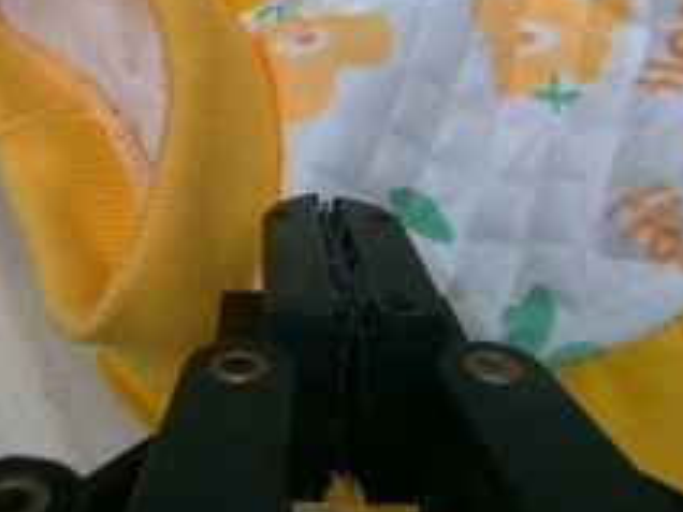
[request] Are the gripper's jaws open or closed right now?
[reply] The gripper looks closed, with its two jaws nearly touching.
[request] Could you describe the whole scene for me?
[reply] A black gripper reaches over a quilted white fabric item printed with orange shapes, green leaves and orange lettering. The item has a ribbed yellow band on the left and more yellow fabric at the lower right. It lies on a pale, off-white surface.
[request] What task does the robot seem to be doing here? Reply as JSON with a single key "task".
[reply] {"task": "handling a piece of clothing or fabric"}
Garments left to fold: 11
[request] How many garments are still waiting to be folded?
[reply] There are 11 garments left to fold.
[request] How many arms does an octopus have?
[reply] Eight arms
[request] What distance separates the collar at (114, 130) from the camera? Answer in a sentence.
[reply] In this image, the depth of the collar at (114, 130) is roughly 4.1 inches.
